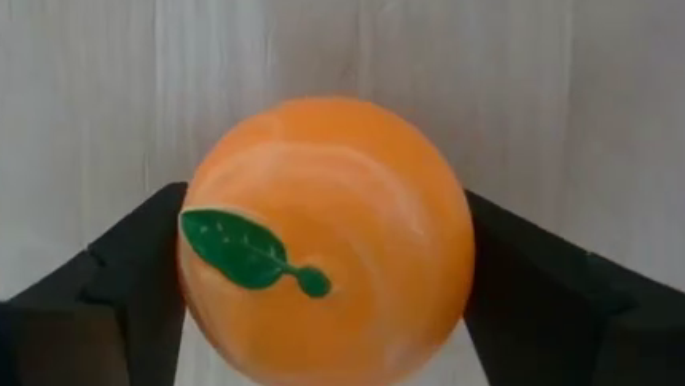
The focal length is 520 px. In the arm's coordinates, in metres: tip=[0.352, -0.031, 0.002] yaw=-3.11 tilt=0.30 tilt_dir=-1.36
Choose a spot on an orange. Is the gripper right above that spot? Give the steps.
Orange: pixel (325, 227)
Going straight down, the gripper lands at: (333, 215)
Gap right in the picture ≈ -0.003 m
Gap up in the picture ≈ 0.006 m (measured parallel to the ground, though from here the point appears below the landing spot)
Picture right, in the arm's axes = (cos(yaw), sin(yaw)) = (cos(-3.11), sin(-3.11)) = (-1.000, -0.032)
Picture up, in the arm's axes = (-sin(yaw), cos(yaw)) = (0.032, -1.000)
Move = gap right × picture right + gap up × picture up = -0.003 × (-1.000, -0.032) + 0.006 × (0.032, -1.000) = (0.003, -0.006) m
New position = tip + move = (0.352, -0.031) + (0.003, -0.006) = (0.355, -0.037) m
Length of the move = √(0.003² + (-0.006)²) = 0.007 m
Lined up (within 0.02 m)? 0.007 < 0.02, so yes
